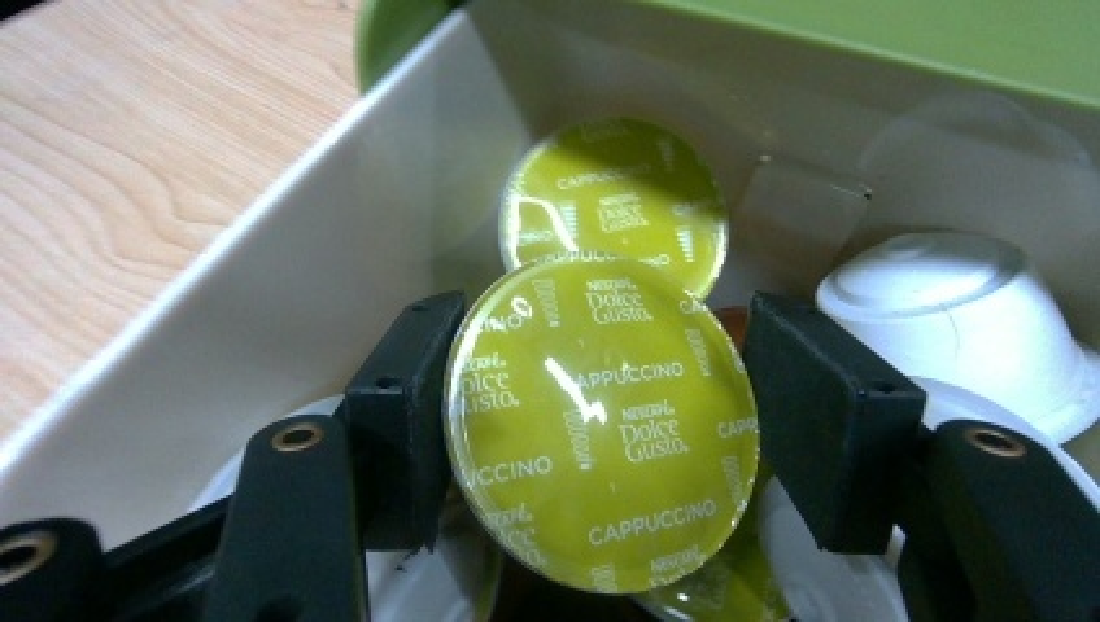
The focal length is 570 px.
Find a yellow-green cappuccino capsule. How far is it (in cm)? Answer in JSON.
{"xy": [600, 426], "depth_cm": 7.7}
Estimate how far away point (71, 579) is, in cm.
5.0
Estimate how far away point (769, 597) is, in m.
0.09
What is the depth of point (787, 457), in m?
0.08
